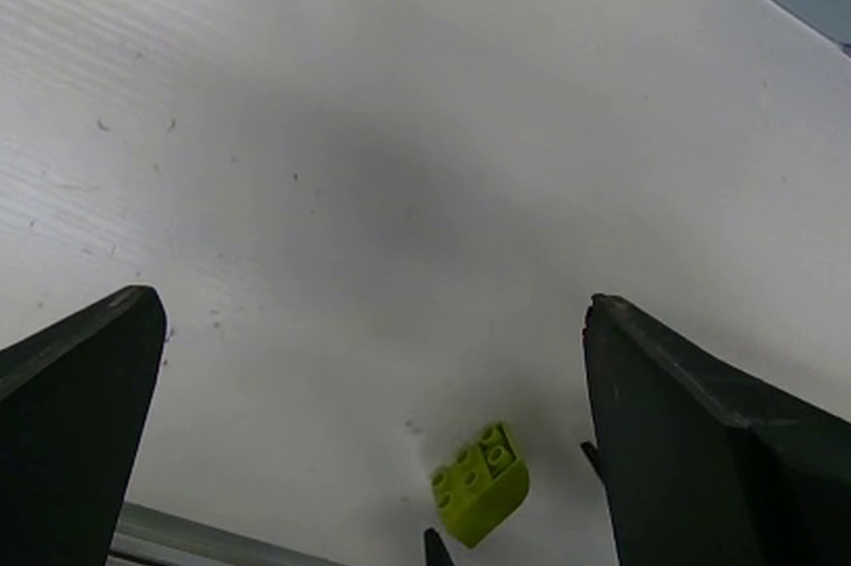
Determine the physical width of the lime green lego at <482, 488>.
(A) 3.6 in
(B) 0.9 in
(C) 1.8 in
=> (C) 1.8 in
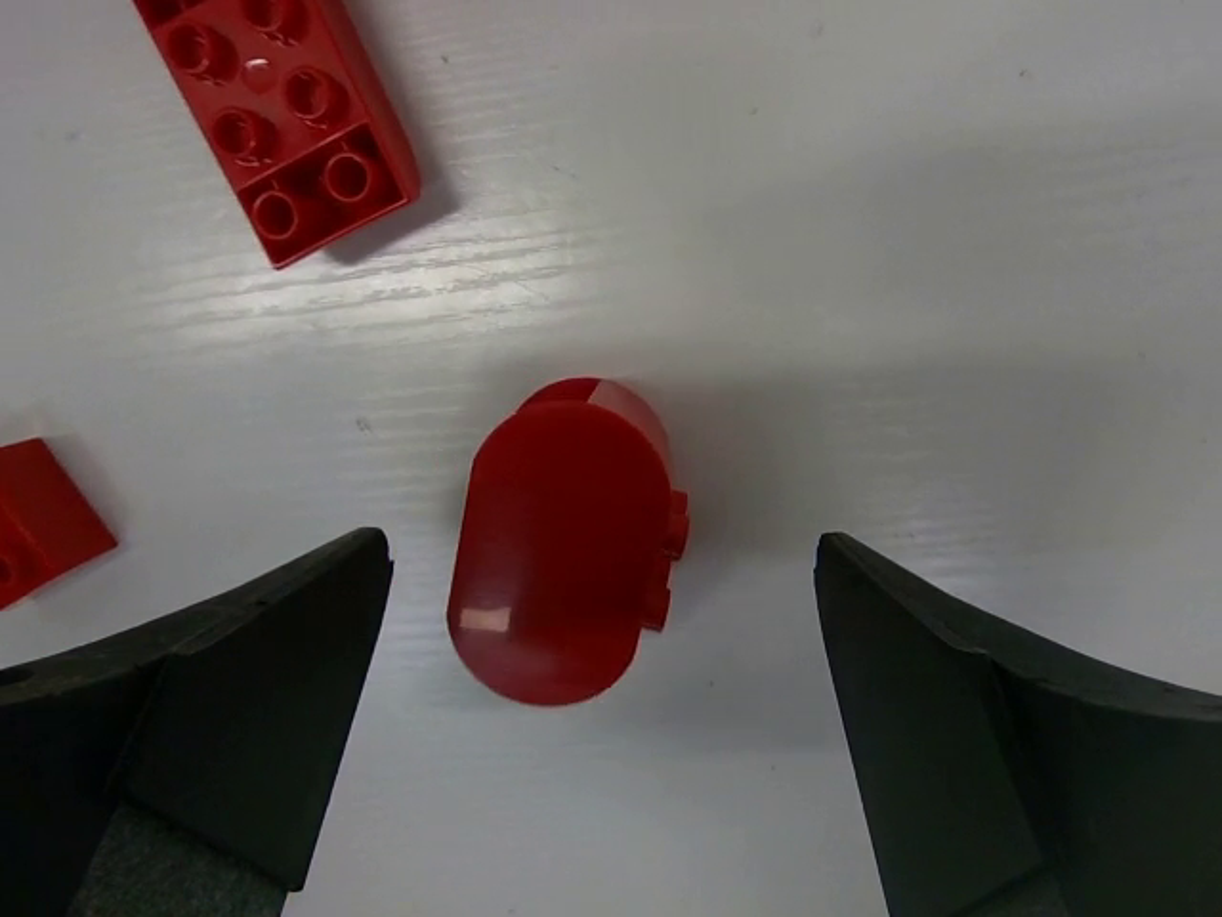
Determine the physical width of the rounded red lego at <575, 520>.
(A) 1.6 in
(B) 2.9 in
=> (A) 1.6 in
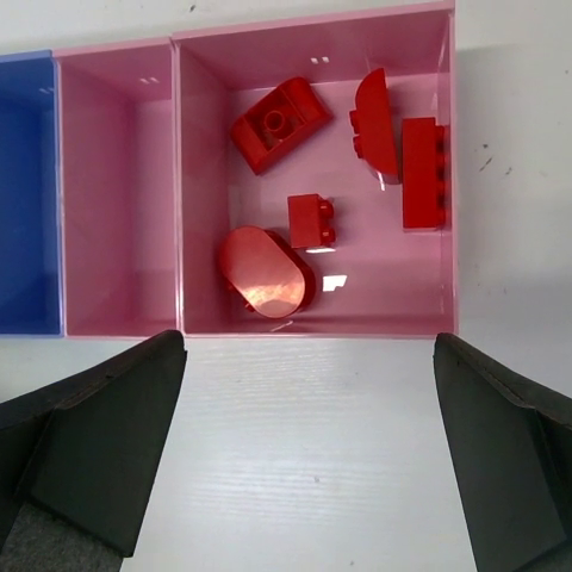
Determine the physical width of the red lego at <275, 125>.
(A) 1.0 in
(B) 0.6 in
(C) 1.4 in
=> (C) 1.4 in
